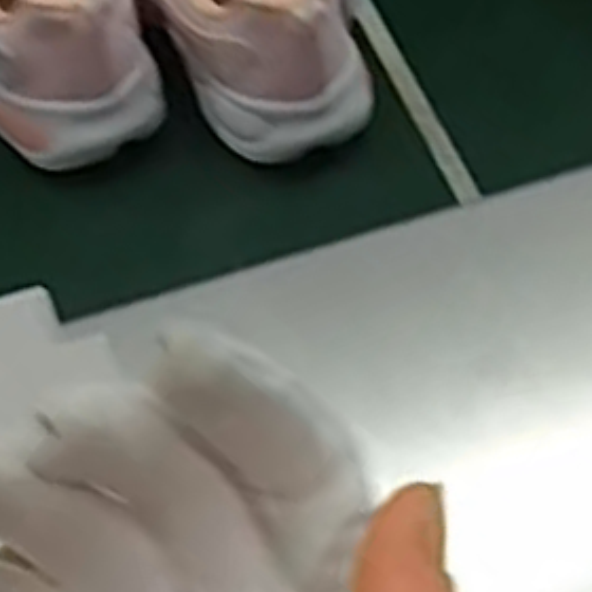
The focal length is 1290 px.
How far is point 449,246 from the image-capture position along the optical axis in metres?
0.52

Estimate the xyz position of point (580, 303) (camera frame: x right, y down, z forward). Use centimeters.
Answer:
(11.3, 0.3, 51.2)

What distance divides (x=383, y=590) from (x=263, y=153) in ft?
1.29

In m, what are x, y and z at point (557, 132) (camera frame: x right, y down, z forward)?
(0.139, -0.087, 0.682)

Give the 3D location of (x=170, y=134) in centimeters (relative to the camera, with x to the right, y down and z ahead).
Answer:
(-5.7, -7.4, 58.8)

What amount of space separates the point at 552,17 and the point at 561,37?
11mm

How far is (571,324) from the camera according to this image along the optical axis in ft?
1.66

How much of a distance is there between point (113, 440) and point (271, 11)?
0.35 m

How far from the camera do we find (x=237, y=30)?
1.726 feet

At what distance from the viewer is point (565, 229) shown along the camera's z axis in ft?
1.73

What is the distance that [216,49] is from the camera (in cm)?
54.2

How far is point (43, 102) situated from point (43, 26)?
0.146ft

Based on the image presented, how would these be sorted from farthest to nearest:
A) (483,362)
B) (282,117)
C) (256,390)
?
1. (282,117)
2. (483,362)
3. (256,390)

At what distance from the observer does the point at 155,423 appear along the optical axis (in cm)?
20.5

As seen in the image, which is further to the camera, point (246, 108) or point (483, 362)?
point (246, 108)

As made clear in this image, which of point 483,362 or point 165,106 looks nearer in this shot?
point 483,362

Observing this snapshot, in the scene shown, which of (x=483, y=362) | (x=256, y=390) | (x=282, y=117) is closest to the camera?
(x=256, y=390)

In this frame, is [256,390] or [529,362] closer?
[256,390]

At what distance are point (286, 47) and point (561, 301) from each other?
0.499 feet

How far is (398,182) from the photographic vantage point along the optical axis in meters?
0.58

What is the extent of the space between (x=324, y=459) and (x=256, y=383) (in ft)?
0.08

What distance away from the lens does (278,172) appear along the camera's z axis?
0.58 meters

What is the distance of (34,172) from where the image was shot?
1.917 ft
